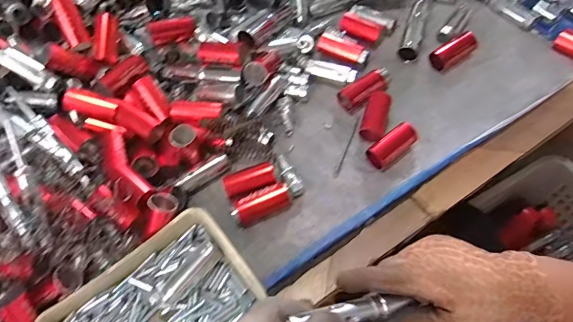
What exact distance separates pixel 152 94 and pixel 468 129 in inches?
15.98

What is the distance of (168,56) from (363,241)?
360mm

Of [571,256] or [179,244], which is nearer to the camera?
[179,244]

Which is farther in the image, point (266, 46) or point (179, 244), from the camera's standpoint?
point (266, 46)

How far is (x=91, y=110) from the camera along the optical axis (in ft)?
1.621

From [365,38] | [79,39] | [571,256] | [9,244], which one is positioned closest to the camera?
[9,244]

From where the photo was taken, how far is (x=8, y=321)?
0.389 metres

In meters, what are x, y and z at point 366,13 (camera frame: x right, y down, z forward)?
(0.120, -0.219, 0.597)

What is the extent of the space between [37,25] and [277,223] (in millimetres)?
401

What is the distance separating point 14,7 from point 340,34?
429 millimetres

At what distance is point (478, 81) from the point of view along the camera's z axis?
55.2 cm

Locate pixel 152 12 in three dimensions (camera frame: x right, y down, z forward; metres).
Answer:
(-0.193, -0.214, 0.573)

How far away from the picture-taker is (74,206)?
451mm

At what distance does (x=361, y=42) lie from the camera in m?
0.585

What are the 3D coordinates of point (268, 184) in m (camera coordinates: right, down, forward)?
(-0.021, 0.027, 0.473)

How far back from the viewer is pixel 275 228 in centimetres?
46.7

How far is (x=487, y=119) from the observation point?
1.691 feet

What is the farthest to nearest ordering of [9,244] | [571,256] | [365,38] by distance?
1. [571,256]
2. [365,38]
3. [9,244]

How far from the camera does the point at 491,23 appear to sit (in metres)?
0.588

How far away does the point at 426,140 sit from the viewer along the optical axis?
50.6 cm

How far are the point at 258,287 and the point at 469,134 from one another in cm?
32.2

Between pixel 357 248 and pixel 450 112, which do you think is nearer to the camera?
pixel 357 248

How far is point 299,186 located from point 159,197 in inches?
6.18
